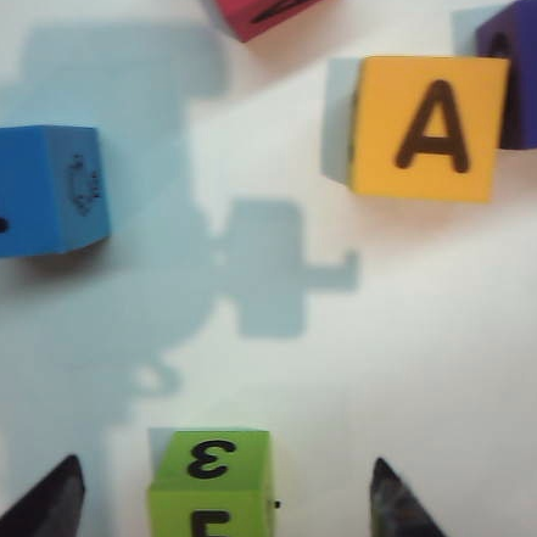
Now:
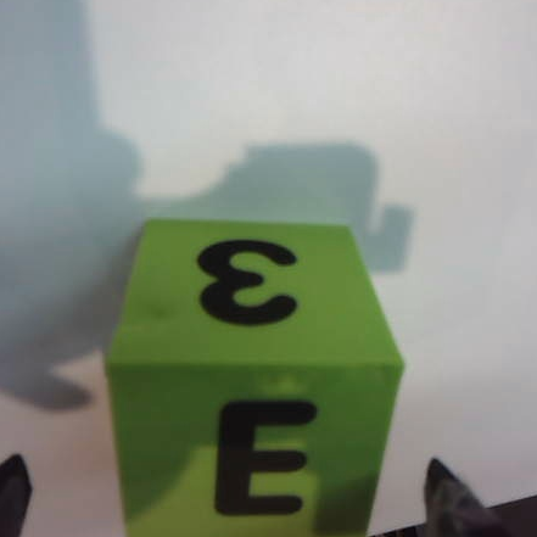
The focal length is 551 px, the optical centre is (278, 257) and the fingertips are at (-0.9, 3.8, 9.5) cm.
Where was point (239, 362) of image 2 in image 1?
[196, 493]
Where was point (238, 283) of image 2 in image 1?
[205, 460]
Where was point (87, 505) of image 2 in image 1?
out of view
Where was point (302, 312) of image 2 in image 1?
[229, 472]
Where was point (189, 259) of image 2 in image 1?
[187, 451]
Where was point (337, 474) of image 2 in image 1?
out of view
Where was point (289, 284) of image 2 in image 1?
[227, 460]
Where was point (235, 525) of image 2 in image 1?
out of view
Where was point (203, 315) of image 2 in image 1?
[186, 475]
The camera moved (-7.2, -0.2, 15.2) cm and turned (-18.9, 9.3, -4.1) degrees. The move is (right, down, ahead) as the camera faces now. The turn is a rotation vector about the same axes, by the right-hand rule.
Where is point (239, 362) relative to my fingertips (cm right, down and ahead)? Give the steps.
Same point in image 1: (196, 493)
Lens distortion: small
Without the rotation = (196, 493) rotated by (18.9, -9.3, 4.1) degrees = (101, 294)
Shift in x = 101 − 239 = -138 px
Pixels from centre = 101 − 278 = -177 px
Depth = (focal length × move right − pixels from centre × move ahead) / shift = (551 × (-7.2) − (-177) × 15.2) / (-138) = (-3967.2 − (-2690.4)) / (-138) = -1276.8 / (-138) = 9.3 cm
Right of the camera = (x − centre x) × depth / focal length = (239 − 278) × 9.3 / 551 = -0.7 cm
Down from the camera = (y − centre y) × depth / focal length = (362 − 257) × 9.3 / 551 = 1.8 cm
Offset = (right, down, depth) − fingertips = (-0.7, 1.8, 9.3) − (-0.9, 3.8, 9.5) = (0.2, -2.0, -0.2) cm
Would closing now pinch that exact spot? no
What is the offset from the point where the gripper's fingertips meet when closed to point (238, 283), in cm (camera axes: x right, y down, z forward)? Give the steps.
Same point in image 1: (205, 460)
Lens distortion: small
Without the rotation = (205, 460) rotated by (18.9, -9.3, 4.1) degrees = (110, 264)
Shift in x = 110 − 238 = -128 px
Pixels from centre = 110 − 278 = -168 px
Depth = (focal length × move right − pixels from centre × move ahead) / shift = (551 × (-7.2) − (-168) × 15.2) / (-128) = (-3967.2 − (-2553.6)) / (-128) = -1413.6 / (-128) = 11.0 cm
Right of the camera = (x − centre x) × depth / focal length = (238 − 278) × 11.0 / 551 = -0.8 cm
Down from the camera = (y − centre y) × depth / focal length = (283 − 257) × 11.0 / 551 = 0.5 cm
Offset = (right, down, depth) − fingertips = (-0.8, 0.5, 11.0) − (-0.9, 3.8, 9.5) = (0.1, -3.3, 1.5) cm
Would closing now pinch that exact spot? no
